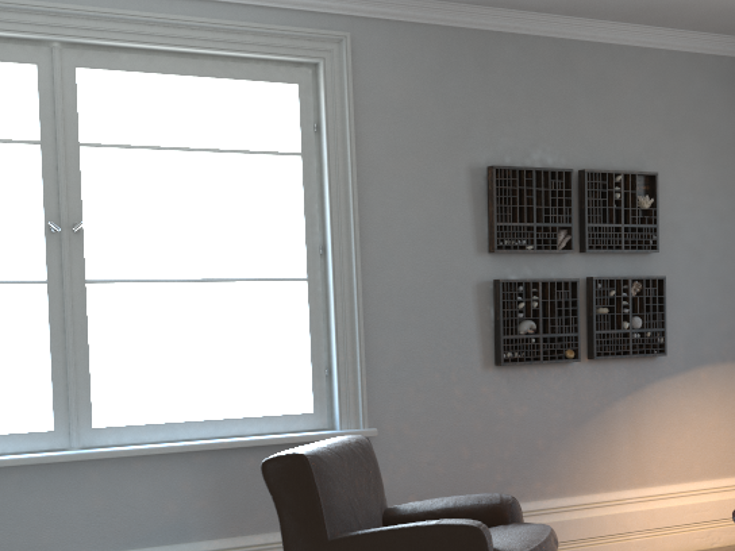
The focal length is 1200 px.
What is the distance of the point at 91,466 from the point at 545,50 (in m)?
2.97

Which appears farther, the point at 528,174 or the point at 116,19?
the point at 528,174

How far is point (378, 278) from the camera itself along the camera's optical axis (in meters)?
5.50

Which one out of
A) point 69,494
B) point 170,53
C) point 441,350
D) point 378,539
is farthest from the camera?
point 441,350

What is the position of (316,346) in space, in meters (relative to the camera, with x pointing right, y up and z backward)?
(-0.23, -0.32, -5.38)

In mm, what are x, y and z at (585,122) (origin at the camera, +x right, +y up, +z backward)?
(1106, 775, -6075)

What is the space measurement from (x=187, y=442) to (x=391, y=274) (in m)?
1.21

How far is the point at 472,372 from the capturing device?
567 centimetres

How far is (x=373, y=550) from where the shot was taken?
12.7 feet

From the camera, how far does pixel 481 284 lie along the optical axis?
5732 millimetres

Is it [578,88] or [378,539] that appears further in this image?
[578,88]

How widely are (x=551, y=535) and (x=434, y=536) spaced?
0.56m

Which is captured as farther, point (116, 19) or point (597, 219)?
point (597, 219)

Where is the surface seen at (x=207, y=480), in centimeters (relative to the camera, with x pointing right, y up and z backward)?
(-68, -87, -507)

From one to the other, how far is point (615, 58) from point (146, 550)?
338 cm

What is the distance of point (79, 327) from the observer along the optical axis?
16.2ft

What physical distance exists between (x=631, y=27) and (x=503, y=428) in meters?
2.17

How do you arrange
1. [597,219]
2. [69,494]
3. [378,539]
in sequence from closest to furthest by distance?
[378,539] < [69,494] < [597,219]

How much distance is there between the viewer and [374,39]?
5.59m

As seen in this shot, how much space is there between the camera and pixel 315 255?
213 inches

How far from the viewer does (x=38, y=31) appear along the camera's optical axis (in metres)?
4.91

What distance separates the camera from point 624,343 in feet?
19.7

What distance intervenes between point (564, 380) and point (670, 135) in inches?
57.7
